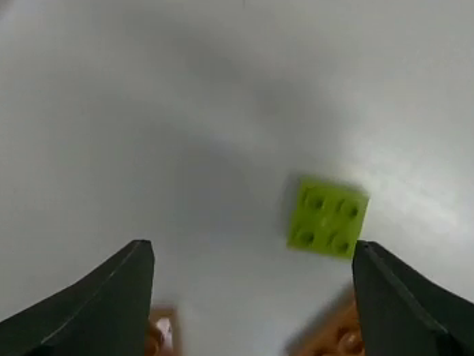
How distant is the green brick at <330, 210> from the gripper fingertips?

Around 10.1 cm

